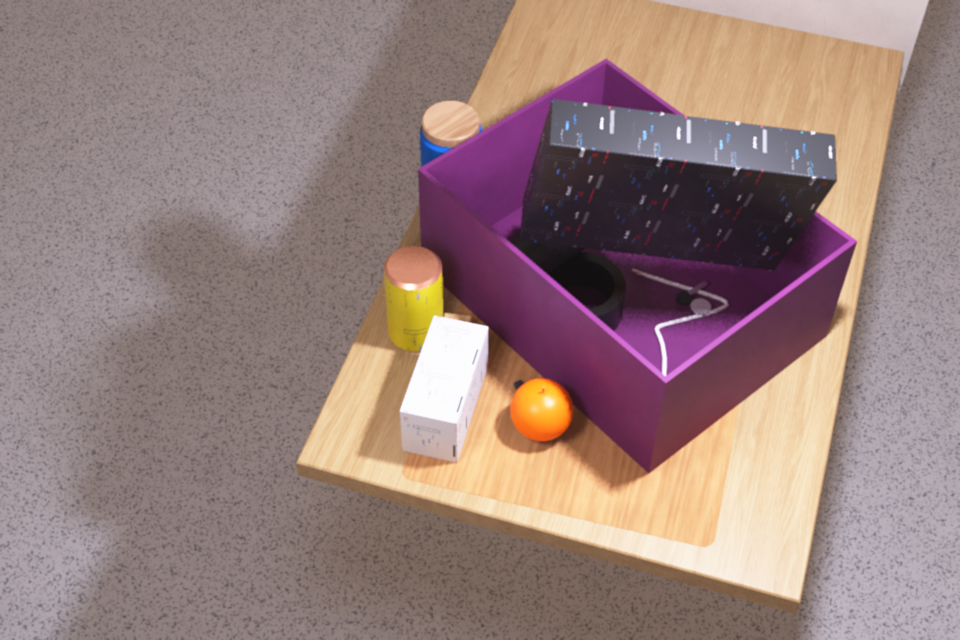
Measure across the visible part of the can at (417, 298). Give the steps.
Actual size ≈ 6.4 cm
Opposite edges: (386, 300), (442, 297)
Size in pixels = √((442 - 386)² + (300 - 297)²) = 56 px
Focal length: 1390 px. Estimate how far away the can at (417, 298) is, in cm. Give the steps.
Distance from the camera = focal length × actual size / size in pixels = 1390 × 6.4 / 56 = 158.9 cm
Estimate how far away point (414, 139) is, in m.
2.75
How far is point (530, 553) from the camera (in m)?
2.17
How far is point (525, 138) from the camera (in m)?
1.70
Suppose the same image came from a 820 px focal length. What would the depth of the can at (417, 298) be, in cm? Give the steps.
Distance from the camera = focal length × actual size / size in pixels = 820 × 6.4 / 56 = 93.7 cm
